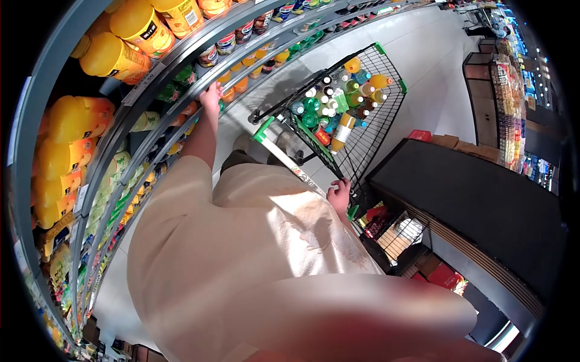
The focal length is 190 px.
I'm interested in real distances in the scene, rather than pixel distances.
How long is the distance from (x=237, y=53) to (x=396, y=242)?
157.1 cm

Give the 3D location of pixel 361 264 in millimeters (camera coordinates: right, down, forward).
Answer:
(120, 137, 281)

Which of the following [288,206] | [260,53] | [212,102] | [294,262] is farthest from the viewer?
[260,53]

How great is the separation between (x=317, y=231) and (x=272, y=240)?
124 millimetres

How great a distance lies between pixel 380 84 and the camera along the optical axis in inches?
37.11

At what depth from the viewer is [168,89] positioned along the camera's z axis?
0.367m

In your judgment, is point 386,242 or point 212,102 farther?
point 386,242

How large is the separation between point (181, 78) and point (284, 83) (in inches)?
47.14

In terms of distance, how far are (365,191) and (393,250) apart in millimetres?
851

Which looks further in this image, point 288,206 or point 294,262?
point 288,206

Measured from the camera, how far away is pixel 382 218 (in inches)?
70.83

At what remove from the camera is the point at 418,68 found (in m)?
1.714

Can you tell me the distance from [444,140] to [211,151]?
2.513 metres

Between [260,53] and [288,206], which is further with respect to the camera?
[260,53]

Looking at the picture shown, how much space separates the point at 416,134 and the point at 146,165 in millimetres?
2632

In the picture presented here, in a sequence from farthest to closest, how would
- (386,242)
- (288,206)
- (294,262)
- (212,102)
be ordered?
1. (386,242)
2. (212,102)
3. (288,206)
4. (294,262)

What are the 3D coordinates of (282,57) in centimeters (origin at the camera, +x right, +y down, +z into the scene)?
(-5.6, -85.5, 103.1)

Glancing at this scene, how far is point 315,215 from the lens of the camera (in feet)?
1.177

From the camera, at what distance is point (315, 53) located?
1376mm

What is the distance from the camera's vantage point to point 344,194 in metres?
0.685

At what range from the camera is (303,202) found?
0.364 m

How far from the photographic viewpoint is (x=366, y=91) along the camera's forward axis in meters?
0.957

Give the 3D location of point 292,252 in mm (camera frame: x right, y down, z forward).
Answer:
(2, 86, 225)
